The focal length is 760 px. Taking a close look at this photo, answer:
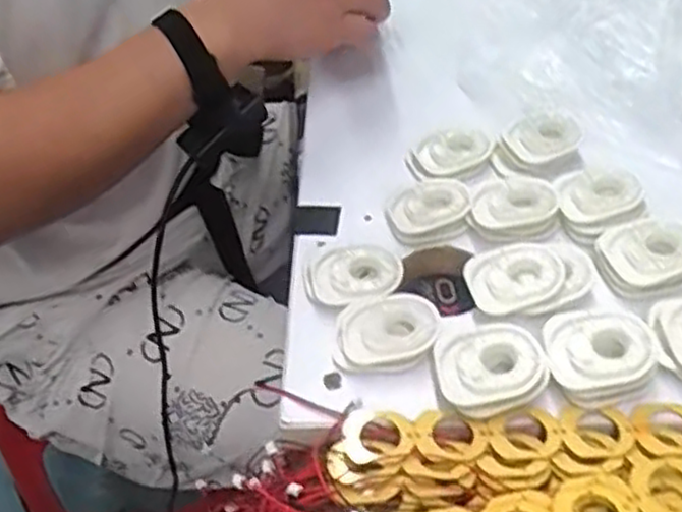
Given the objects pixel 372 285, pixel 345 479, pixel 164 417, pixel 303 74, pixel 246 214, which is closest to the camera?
pixel 345 479

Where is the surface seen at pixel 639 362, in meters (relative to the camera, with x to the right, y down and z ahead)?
(0.161, 0.058, 0.405)

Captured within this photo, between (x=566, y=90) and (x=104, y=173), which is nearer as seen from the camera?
(x=104, y=173)

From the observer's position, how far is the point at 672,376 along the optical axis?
425 millimetres

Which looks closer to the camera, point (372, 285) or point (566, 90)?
point (372, 285)

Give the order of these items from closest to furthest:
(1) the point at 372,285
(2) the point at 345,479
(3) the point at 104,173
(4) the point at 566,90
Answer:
(2) the point at 345,479 → (1) the point at 372,285 → (3) the point at 104,173 → (4) the point at 566,90

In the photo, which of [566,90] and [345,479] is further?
[566,90]

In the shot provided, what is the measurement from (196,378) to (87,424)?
0.129m

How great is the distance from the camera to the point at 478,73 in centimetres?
63.4

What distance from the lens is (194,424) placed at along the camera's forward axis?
2.274 ft

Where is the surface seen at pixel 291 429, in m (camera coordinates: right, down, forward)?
(-0.028, 0.098, 0.424)

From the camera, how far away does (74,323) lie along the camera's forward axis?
27.54 inches

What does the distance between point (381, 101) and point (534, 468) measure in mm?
364

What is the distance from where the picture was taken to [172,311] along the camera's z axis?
0.706 metres

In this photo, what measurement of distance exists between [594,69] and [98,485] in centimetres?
96.5

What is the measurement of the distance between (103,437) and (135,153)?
319 mm

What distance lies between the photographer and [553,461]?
0.391m

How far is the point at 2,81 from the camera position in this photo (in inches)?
20.79

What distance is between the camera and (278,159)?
0.918 m

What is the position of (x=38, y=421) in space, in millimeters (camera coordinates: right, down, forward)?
(-293, 161, 730)

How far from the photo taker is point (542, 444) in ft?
1.311

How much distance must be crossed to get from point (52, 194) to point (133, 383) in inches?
9.14

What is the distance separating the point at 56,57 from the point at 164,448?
0.373 meters
